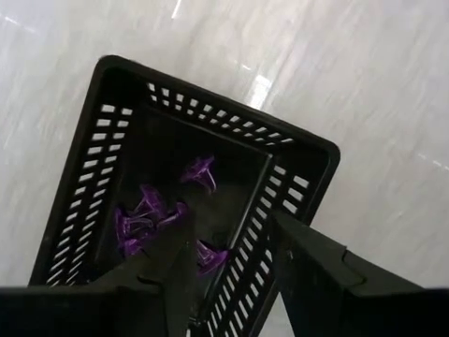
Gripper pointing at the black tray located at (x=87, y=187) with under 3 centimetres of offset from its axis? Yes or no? no
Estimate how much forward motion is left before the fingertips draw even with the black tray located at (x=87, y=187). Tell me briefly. About 4.3 centimetres along the axis.
